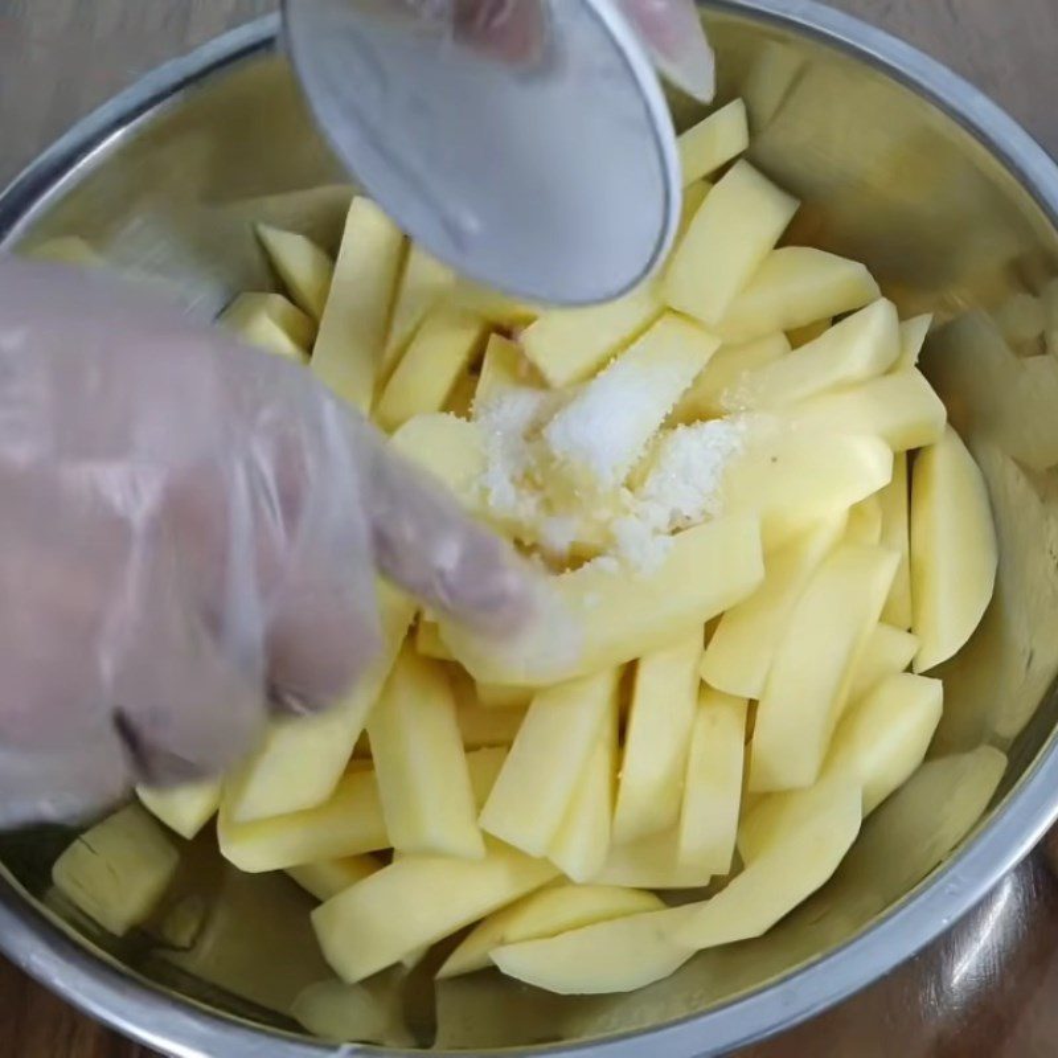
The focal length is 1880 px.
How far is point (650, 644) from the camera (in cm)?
42.1
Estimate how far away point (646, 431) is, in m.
0.450
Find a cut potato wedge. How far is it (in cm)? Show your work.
Position in the image: (624, 607)
Edge pixels: (471, 673), (759, 549)
Apparent size = sqrt((759 - 471)^2 + (673 - 549)^2) = 314 px
Actual size ≈ 7.0 cm
Distance from the camera = focal length * actual size / apparent size = 1880 * 7.0 / 314 = 41.9 cm
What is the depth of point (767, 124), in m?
0.492
